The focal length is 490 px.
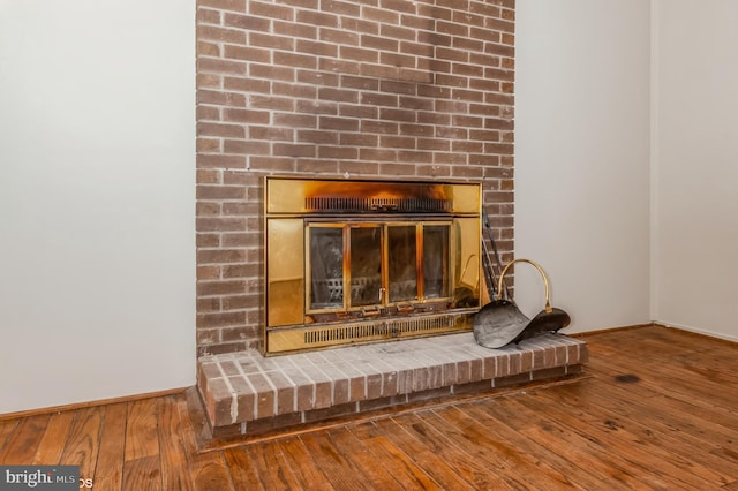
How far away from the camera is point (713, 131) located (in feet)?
10.0

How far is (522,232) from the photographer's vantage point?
115 inches

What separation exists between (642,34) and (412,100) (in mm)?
1980

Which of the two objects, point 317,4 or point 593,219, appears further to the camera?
point 593,219

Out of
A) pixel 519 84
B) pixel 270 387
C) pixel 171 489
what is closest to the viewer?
pixel 171 489

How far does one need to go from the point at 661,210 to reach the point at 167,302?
3194 millimetres

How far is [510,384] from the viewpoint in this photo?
88.0 inches

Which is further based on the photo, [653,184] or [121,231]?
[653,184]

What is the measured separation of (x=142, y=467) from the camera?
151 cm

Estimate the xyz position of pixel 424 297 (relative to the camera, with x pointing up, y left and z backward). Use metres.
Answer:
(-0.27, -0.29, -2.48)

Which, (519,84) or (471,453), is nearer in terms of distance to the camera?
(471,453)

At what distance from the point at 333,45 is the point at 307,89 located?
0.26m

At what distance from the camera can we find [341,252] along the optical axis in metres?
2.29

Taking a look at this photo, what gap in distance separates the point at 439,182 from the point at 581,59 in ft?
4.71

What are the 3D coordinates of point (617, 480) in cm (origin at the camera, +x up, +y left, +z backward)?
(-69, -73, -144)

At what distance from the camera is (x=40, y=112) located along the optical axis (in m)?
1.90

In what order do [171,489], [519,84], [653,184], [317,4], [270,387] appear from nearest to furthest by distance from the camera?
1. [171,489]
2. [270,387]
3. [317,4]
4. [519,84]
5. [653,184]

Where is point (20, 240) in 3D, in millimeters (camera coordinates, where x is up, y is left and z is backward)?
(20, 1345, -1877)

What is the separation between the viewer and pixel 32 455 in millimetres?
1584

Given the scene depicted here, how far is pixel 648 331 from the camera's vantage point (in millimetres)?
3258

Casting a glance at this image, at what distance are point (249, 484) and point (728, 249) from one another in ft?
10.1

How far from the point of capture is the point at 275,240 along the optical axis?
2160 millimetres

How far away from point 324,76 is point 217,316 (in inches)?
48.1
